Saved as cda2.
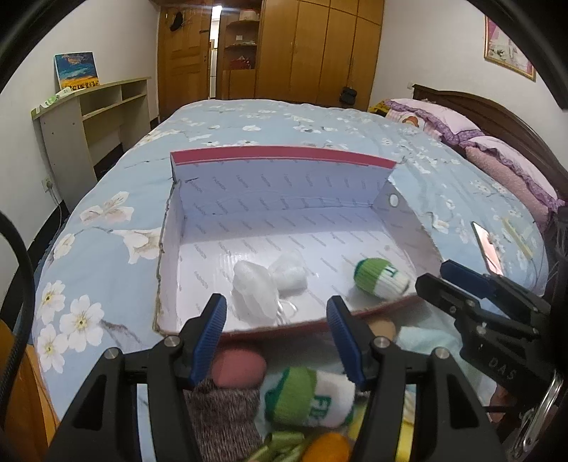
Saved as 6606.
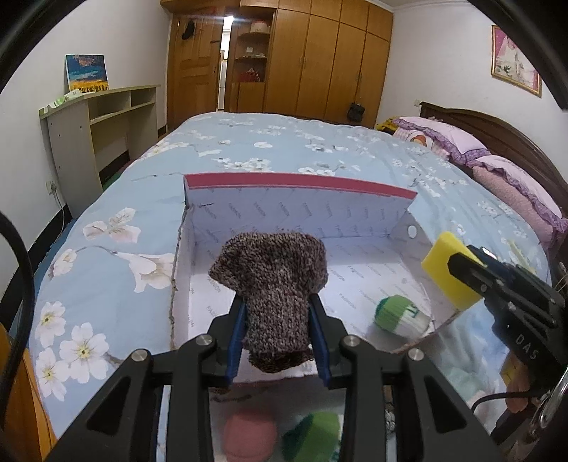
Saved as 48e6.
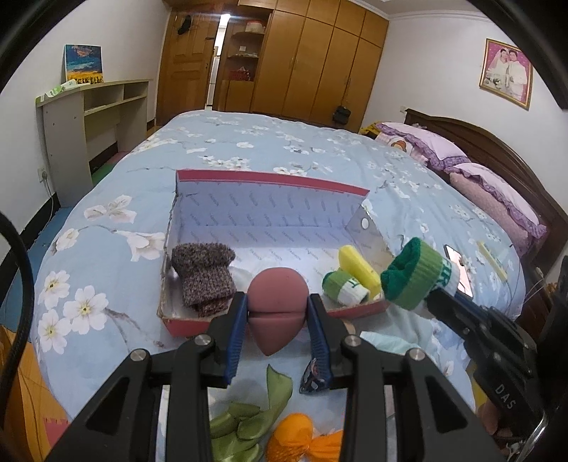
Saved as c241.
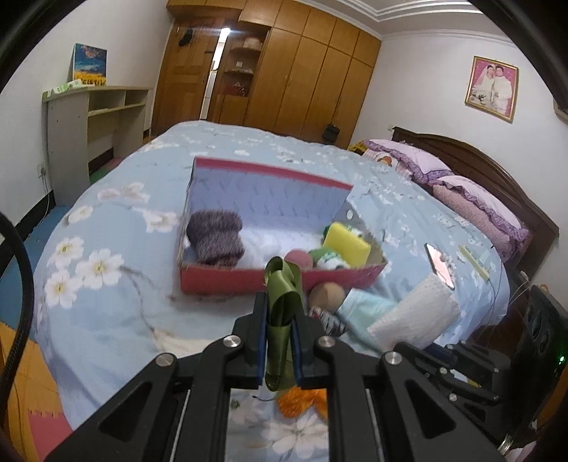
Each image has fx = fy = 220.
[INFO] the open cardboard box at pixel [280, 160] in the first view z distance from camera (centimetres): 22.7
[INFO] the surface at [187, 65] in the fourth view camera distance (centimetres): 214.7
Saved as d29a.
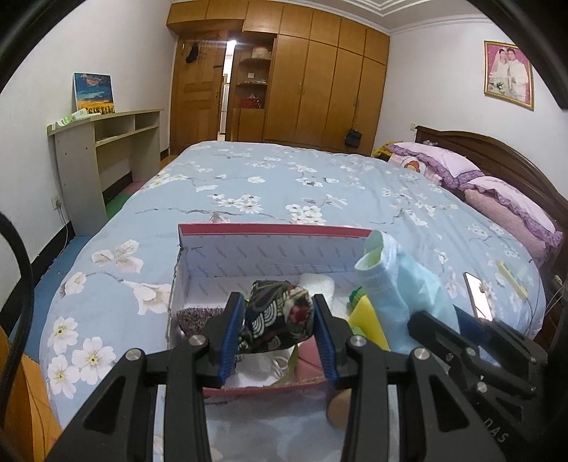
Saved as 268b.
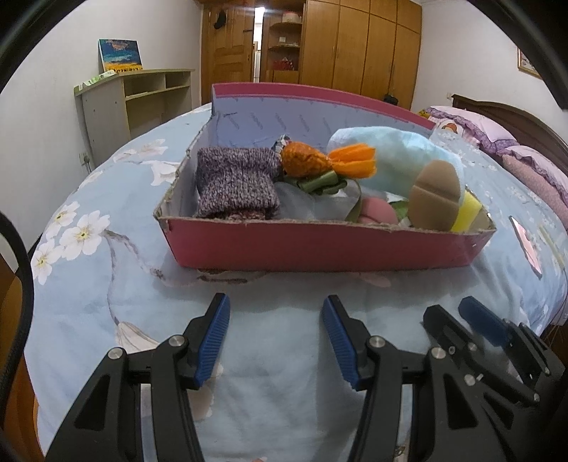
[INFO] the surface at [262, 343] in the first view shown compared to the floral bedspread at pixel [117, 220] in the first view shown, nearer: surface at [262, 343] in the first view shown
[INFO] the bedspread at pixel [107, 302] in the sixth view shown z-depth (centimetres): 10.7
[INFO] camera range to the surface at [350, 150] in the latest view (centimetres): 14.0
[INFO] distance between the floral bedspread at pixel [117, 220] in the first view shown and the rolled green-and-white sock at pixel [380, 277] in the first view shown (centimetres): 31.2
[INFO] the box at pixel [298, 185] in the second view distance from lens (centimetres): 21.3
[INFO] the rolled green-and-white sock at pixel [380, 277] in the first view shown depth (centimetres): 17.6
